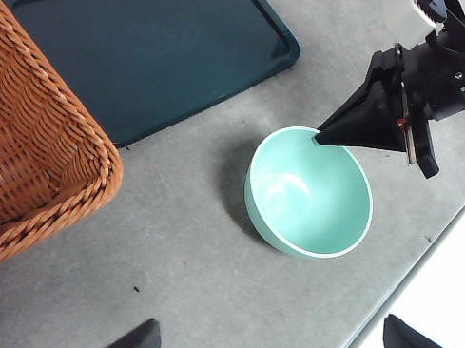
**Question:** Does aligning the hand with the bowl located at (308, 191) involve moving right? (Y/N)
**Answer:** Y

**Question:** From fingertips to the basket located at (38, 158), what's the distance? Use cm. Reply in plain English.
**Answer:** The fingertips are 27.9 cm from the basket located at (38, 158).

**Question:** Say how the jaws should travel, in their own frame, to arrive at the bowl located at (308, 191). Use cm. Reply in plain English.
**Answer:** The TCP reaches the bowl located at (308, 191) after a tool-frame translation of 3.4 cm right, 4.9 cm down and 31.1 cm forward.

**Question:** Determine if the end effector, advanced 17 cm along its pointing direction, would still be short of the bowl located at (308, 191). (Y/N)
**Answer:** Y

